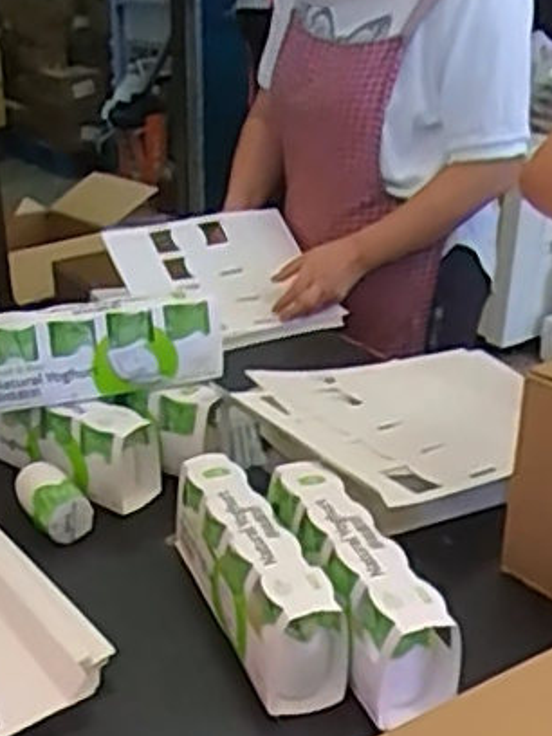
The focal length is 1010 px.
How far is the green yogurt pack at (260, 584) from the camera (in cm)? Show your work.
Edges: (194, 456), (333, 707)
Physical span ≈ 25.7 cm
Span in the image = √((333 - 194)² + (707 - 456)²) = 287 px
Depth = focal length × physical span / span in the image = 1010 × 25.7 / 287 = 90.4 cm
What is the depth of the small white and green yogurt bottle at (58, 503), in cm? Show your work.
Edges: (22, 467), (83, 537)
Physical span ≈ 10.0 cm
Span in the image = √((83 - 22)² + (537 - 467)²) = 93 px
Depth = focal length × physical span / span in the image = 1010 × 10.0 / 93 = 108.6 cm
